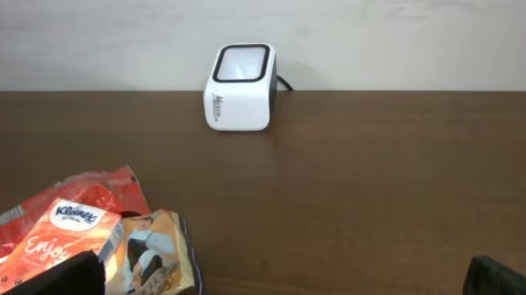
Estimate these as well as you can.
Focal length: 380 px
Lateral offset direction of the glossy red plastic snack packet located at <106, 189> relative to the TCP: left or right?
left
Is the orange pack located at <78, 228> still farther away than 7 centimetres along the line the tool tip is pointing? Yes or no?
yes
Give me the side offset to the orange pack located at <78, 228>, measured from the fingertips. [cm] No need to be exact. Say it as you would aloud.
left fourteen centimetres
